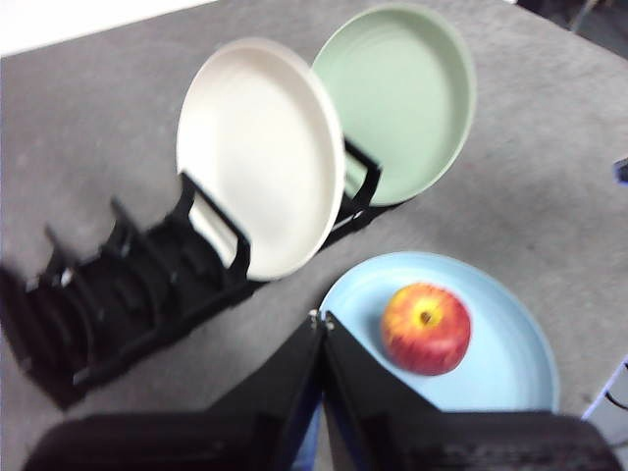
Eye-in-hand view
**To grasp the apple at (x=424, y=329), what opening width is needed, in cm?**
7cm

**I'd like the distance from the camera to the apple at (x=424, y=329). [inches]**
14in

